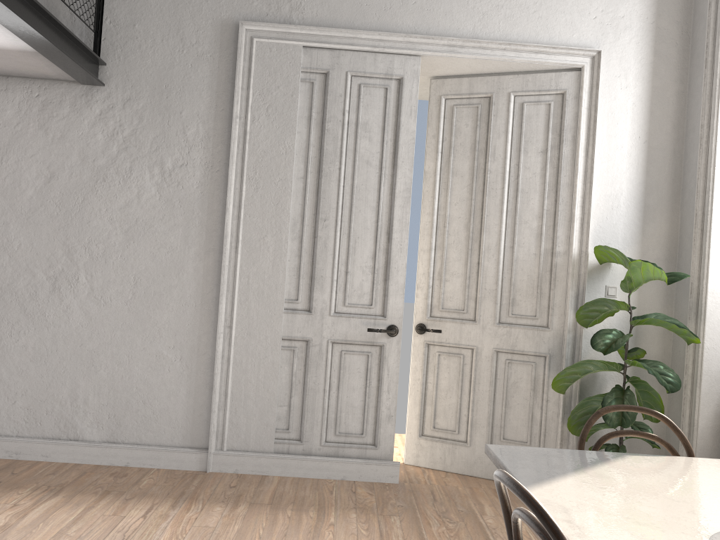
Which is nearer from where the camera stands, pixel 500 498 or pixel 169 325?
pixel 500 498

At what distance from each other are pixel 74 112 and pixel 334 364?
2359 millimetres

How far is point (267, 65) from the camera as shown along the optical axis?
409 centimetres

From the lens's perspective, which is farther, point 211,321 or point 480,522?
point 211,321

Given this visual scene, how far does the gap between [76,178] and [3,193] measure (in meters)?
0.48

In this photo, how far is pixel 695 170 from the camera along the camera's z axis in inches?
158

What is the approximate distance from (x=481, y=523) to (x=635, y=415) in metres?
1.05

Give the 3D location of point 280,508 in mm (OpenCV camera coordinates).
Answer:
(-443, 1302, 3489)

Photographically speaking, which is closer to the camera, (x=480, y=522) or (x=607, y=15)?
(x=480, y=522)

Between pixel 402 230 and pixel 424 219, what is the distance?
0.45 m

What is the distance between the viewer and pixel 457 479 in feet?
13.9

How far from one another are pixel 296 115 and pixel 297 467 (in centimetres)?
230

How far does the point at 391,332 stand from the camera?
4098mm

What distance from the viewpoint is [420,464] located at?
4464 mm

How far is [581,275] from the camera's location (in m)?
4.10

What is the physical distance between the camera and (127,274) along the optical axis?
13.3ft

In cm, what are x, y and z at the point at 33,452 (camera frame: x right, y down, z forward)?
(-210, 114, 401)

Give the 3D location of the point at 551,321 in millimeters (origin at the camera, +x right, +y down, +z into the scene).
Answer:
(1278, 309, 4160)

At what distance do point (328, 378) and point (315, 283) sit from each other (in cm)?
64

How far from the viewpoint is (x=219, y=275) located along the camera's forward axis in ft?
13.4

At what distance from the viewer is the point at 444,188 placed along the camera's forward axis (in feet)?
14.7

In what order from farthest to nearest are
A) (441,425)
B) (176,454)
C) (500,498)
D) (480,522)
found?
(441,425) > (176,454) > (480,522) > (500,498)

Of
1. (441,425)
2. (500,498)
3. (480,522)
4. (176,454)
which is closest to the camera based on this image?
(500,498)
